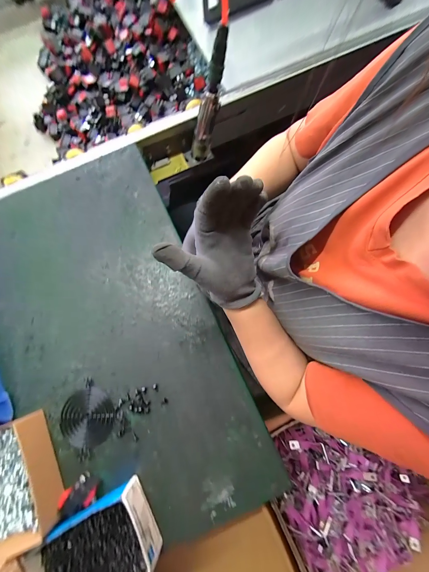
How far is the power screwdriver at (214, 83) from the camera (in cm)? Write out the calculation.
Edge pixels: (227, 25), (197, 161)
True size across the line of sight ≈ 28.2 cm
Size in the image = √((227 − 197)² + (161 − 25)²) = 139 px
Focal length ≈ 230 px
Depth = focal length × true size / size in the image = 230 × 28.2 / 139 = 46.7 cm
